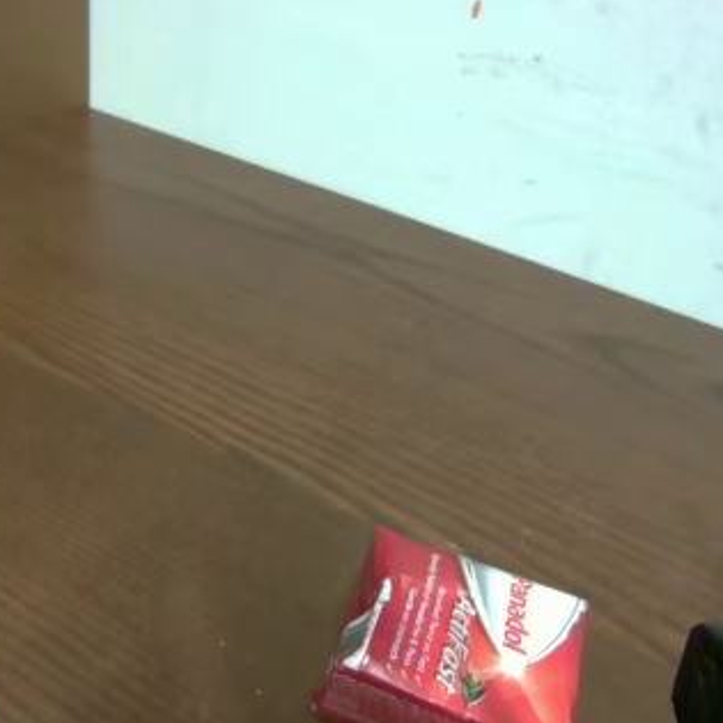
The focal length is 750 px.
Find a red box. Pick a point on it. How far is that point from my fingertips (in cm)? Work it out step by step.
Where the fingertips would meet: pixel (299, 669), depth ≈ 9.5 cm
Red box: pixel (455, 664), depth ≈ 24.9 cm
Forward = object depth - fingertip depth = 24.9 - 9.5 = 15.4 cm
Right of the fingertips ≈ 5.0 cm
Down from the fingertips ≈ 5.3 cm
Straight-line distance = √(forward² + right² + down²) = √(15.4² + 5.0² + 5.3²) = 17.0 cm
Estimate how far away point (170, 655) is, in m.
0.273
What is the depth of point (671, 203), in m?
0.528
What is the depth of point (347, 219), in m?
0.606
